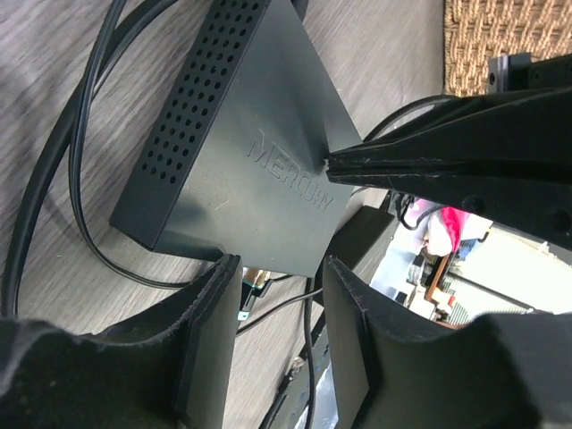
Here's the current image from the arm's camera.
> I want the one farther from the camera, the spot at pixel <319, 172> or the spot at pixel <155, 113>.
The spot at pixel <319, 172>
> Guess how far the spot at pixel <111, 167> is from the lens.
~0.118 m
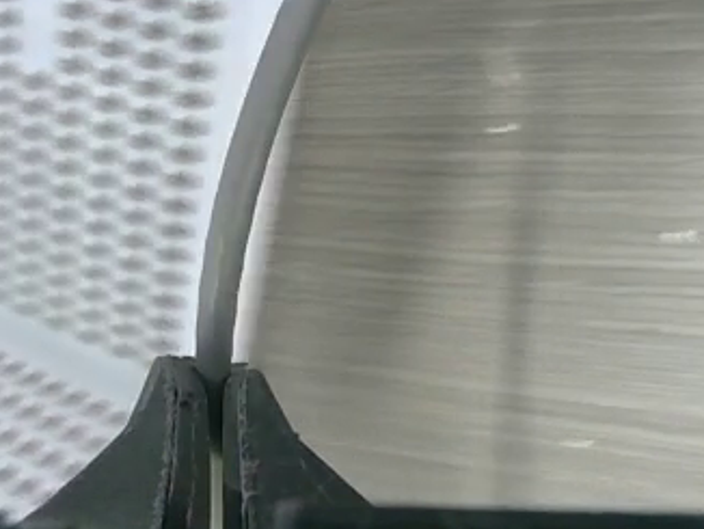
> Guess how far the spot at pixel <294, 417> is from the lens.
~0.309 m
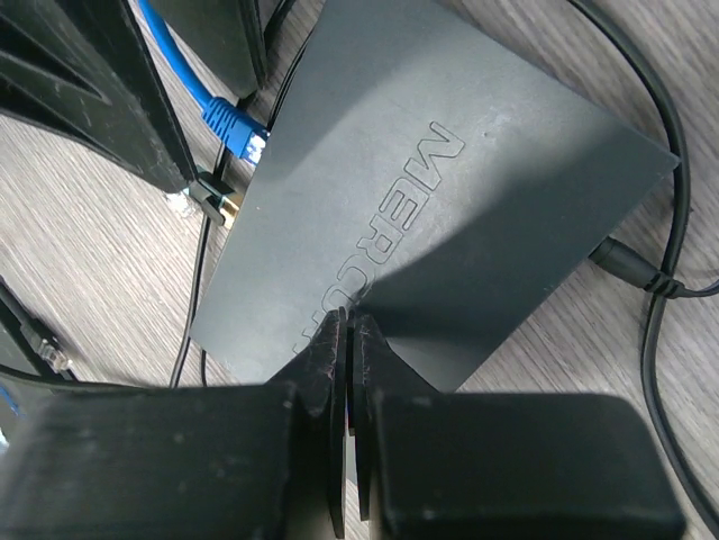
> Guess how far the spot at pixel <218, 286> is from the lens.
~0.175 m
